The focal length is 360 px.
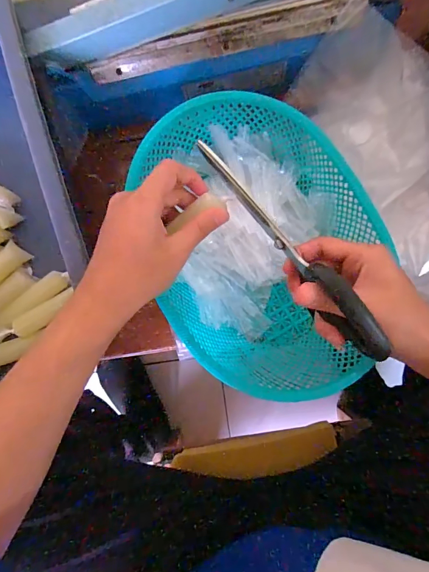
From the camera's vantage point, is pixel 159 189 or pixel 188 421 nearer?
pixel 159 189

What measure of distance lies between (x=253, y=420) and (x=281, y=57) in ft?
2.066

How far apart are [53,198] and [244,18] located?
0.279m

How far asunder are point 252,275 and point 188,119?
0.610 feet

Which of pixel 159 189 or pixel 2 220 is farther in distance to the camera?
pixel 2 220

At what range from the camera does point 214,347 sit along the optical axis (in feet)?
1.236

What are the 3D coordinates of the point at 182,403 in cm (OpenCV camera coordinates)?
(-6.7, 24.6, 74.3)

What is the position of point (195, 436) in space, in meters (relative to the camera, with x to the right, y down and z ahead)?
(-0.040, 0.308, 0.729)

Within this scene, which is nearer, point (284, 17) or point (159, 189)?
point (159, 189)

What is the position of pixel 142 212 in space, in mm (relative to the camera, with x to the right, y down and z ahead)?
(-54, -54, 263)

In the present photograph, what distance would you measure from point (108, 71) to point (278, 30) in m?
0.193

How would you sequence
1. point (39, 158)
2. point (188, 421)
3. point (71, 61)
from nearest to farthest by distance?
1. point (39, 158)
2. point (71, 61)
3. point (188, 421)

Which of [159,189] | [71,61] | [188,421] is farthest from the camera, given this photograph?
[188,421]

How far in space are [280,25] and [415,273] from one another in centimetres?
30.9

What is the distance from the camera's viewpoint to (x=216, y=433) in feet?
2.408

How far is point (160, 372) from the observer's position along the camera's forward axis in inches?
29.22

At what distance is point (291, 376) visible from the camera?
361 millimetres

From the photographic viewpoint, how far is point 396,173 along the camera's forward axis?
1.258ft

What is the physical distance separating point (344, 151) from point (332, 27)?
0.132 meters

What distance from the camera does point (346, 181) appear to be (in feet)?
1.202

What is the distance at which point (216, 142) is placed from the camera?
39.0 cm

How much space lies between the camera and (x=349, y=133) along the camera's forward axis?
412mm

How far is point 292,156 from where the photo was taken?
1.270 ft
